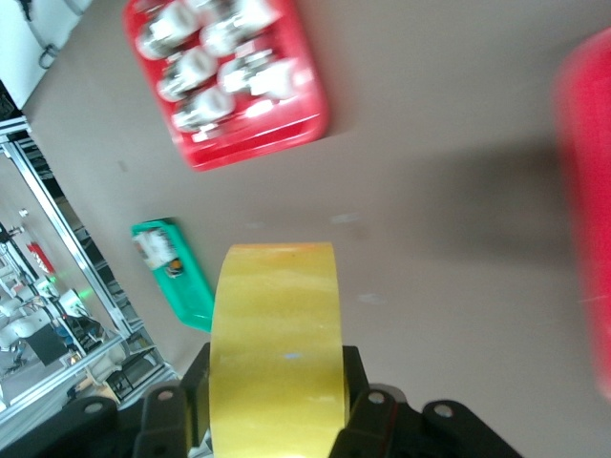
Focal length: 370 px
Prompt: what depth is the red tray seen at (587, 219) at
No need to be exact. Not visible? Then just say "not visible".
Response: 31 centimetres

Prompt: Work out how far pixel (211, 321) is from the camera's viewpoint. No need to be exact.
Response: 100 centimetres

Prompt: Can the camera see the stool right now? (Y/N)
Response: N

